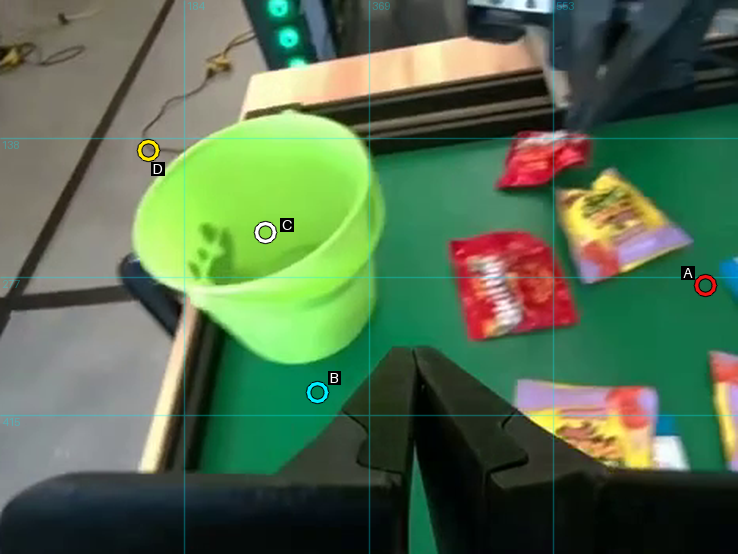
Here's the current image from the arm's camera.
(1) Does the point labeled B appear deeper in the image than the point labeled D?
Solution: nope
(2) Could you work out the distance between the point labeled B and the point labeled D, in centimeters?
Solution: Taking depth into account, the point labeled B and the point labeled D are 211.4 cm apart.
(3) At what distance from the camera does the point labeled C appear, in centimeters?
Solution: The range from the camera to the point labeled C is 38.8 cm.
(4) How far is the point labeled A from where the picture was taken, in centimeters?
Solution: Looking through the camera, the point labeled A is about 33.0 cm away.
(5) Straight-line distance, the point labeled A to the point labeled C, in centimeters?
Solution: The segment joining the point labeled A and the point labeled C has a length of 30.7 cm.
